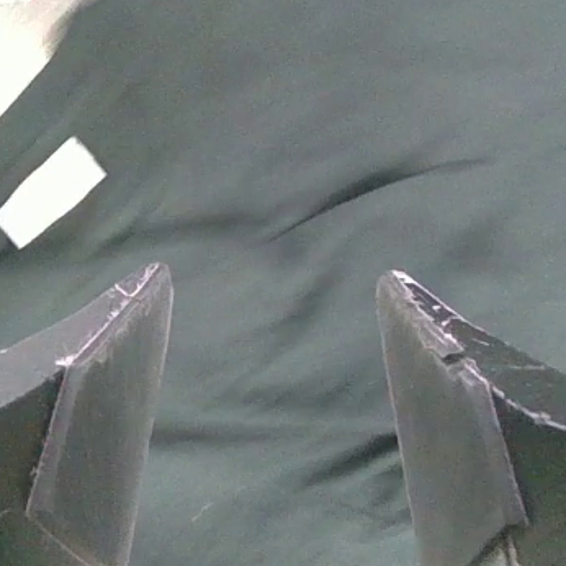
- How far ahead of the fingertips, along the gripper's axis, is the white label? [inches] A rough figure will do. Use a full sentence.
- Measured along the approach axis, the fingertips are short of the white label by 4 in.
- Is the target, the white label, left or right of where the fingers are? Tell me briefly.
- The white label lies to the gripper's left.
